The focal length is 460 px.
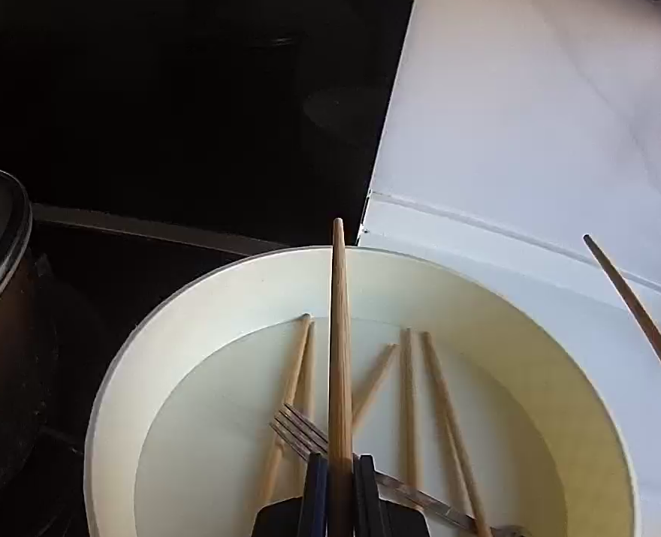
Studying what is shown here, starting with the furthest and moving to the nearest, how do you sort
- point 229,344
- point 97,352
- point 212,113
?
point 212,113
point 229,344
point 97,352

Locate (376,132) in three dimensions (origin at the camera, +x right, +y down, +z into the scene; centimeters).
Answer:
(3.5, -10.7, 34.9)

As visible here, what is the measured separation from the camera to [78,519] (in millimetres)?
209

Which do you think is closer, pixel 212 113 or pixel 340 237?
pixel 340 237

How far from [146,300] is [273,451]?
7.25 inches

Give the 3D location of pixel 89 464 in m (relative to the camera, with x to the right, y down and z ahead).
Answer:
(-0.104, 0.079, 0.163)

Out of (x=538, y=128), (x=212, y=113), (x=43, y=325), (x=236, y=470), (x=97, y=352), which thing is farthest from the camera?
(x=538, y=128)

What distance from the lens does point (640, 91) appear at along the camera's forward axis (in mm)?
348

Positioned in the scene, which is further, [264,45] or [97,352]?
[264,45]

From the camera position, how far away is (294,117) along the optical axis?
0.352 meters

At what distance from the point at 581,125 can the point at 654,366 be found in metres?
0.264

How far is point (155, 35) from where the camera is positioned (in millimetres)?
323

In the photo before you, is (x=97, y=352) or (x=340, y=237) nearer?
(x=340, y=237)

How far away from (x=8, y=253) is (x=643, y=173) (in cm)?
51.7

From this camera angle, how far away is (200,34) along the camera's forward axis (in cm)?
31.9

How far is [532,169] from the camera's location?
0.422 metres

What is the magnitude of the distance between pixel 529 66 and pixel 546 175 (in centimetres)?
11.4

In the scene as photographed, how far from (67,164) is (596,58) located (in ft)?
1.683

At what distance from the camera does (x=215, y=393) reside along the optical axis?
272mm

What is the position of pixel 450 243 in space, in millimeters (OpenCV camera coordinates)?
(126, -28, 477)

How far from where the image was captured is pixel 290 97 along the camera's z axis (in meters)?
0.342

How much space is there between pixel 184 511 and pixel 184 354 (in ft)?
0.319

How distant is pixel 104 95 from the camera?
0.360 meters
